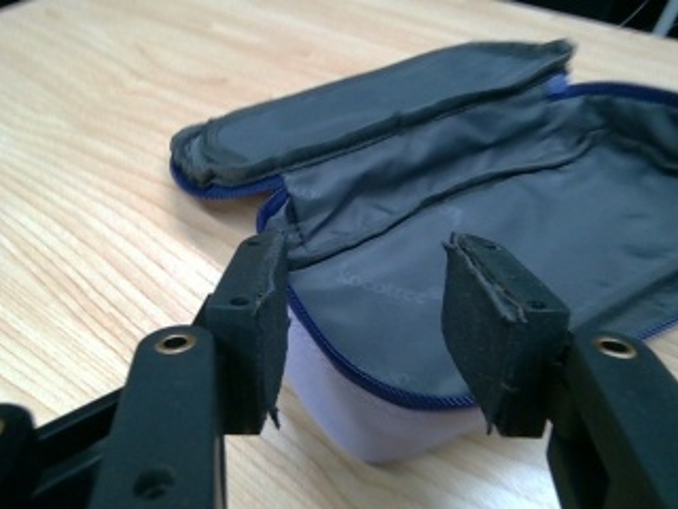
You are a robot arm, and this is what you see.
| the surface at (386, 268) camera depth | 20 cm |
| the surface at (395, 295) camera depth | 19 cm |
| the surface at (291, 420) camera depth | 16 cm |
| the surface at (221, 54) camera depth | 34 cm |
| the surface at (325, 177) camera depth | 22 cm |
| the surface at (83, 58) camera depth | 34 cm |
